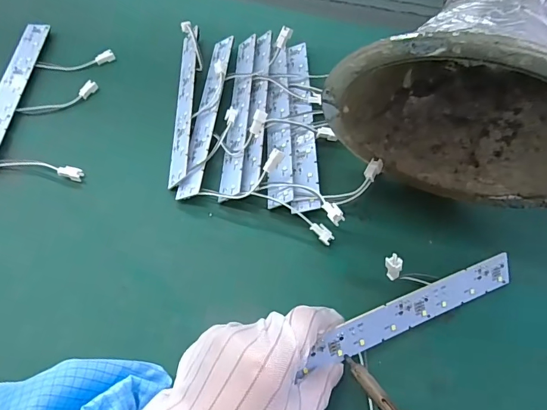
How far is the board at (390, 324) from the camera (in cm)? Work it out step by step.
Opposite edges: (304, 363), (508, 266)
Physical size ≈ 15.1 cm
Apparent size = √((508 - 304)² + (363 - 266)²) = 226 px
Focal length ≈ 410 px
Depth = focal length · physical size / apparent size = 410 · 15.1 / 226 = 27.4 cm
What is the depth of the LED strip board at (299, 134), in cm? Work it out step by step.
Opposite edges: (301, 43), (305, 211)
Physical size ≈ 15.1 cm
Apparent size = √((305 - 301)² + (211 - 43)²) = 168 px
Depth = focal length · physical size / apparent size = 410 · 15.1 / 168 = 36.9 cm
